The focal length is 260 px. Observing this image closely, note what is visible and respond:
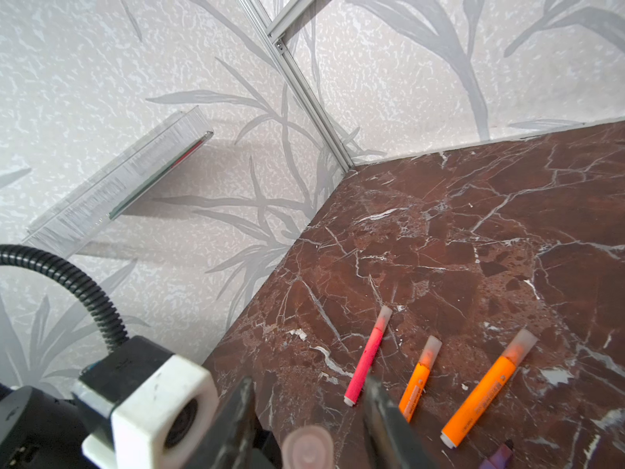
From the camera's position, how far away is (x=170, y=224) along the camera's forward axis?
0.596 metres

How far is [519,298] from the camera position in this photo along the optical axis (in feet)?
1.016

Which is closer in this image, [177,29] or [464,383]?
[464,383]

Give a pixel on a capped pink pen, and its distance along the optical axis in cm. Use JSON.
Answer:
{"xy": [366, 361], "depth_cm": 35.3}

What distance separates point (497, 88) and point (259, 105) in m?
0.521

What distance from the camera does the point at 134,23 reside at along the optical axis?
1.733 feet

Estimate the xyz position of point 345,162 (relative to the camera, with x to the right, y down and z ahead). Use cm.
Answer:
(10.2, -21.3, 84.4)

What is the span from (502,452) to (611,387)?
102 millimetres

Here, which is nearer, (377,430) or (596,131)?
(377,430)

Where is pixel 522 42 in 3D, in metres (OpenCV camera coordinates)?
(0.326, -0.280, 0.422)

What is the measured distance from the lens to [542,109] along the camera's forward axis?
465mm

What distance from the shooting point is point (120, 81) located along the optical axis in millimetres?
523

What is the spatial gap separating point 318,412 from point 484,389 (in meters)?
0.206

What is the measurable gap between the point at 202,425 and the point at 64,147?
0.601 m

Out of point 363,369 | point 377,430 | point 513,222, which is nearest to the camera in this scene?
point 377,430

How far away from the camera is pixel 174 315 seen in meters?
0.617

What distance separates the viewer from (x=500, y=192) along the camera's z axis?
424 millimetres

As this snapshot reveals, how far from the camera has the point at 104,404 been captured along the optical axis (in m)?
0.095
